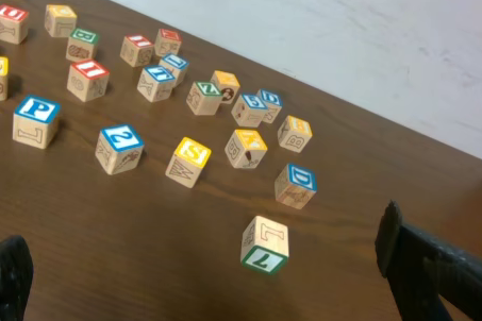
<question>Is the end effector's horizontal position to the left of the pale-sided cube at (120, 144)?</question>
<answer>No.</answer>
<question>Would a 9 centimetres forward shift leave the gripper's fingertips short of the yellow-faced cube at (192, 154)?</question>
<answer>Yes.</answer>
